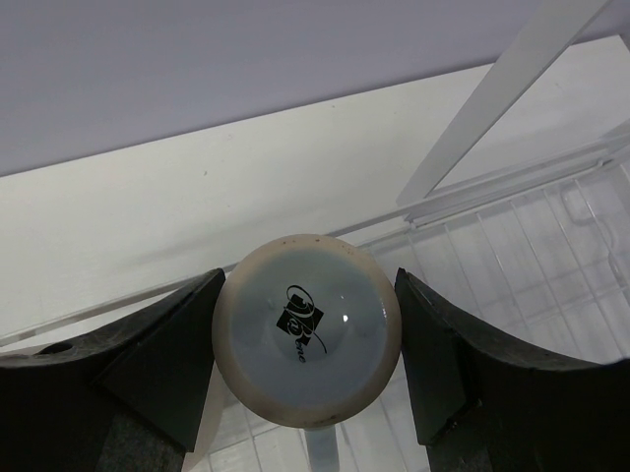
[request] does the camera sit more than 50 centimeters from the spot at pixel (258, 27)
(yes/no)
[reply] No.
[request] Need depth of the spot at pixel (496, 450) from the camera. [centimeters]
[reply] 6.7 centimeters.
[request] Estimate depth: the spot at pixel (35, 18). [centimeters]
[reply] 18.9 centimeters.
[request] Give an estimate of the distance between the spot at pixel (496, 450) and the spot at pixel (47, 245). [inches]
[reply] 12.5 inches.
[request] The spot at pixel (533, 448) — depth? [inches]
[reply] 2.3 inches.
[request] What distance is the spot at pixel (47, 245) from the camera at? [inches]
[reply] 11.0 inches.
